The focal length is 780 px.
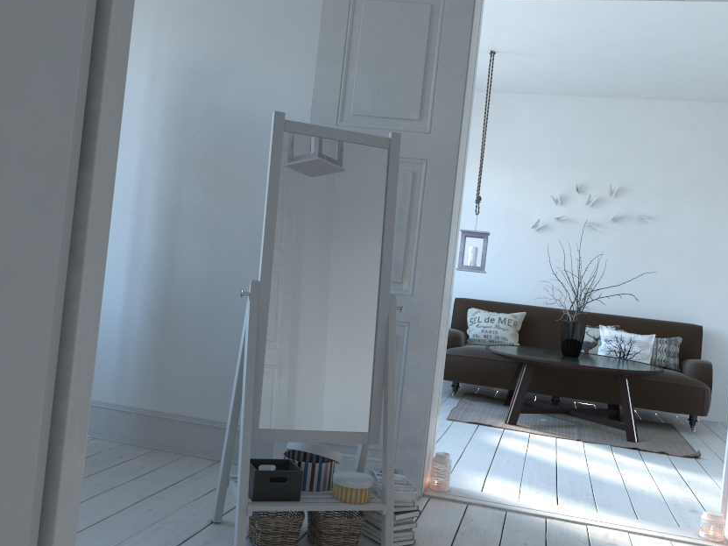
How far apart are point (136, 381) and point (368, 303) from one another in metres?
1.60

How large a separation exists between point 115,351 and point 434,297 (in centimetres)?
165

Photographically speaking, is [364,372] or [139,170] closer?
[364,372]

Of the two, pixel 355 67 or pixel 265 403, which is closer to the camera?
pixel 265 403

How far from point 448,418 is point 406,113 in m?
2.73

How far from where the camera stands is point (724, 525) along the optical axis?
3432 mm

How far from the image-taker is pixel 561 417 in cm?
614

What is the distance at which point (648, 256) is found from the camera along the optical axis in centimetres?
706

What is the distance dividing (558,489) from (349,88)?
2196 millimetres

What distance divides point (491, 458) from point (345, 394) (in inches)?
75.9

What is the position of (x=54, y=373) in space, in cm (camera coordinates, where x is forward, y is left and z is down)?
(79, 32, 10)

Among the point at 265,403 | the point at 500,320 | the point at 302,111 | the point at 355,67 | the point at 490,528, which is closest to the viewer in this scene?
the point at 265,403

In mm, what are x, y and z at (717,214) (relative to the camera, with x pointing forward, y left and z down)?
(6931, -3125, -519)

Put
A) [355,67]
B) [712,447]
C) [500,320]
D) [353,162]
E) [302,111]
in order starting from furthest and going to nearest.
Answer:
1. [500,320]
2. [712,447]
3. [302,111]
4. [355,67]
5. [353,162]

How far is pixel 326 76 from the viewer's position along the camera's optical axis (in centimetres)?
345

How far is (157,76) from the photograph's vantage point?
152 inches

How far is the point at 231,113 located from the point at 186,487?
1752 millimetres

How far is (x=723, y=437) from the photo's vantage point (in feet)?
19.9

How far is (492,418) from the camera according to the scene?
5.71 metres

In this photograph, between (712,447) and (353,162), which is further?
(712,447)

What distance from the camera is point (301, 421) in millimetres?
2692

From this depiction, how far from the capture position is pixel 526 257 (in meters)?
7.31

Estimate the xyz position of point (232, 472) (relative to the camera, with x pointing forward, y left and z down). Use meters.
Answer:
(3.51, 0.60, 0.90)
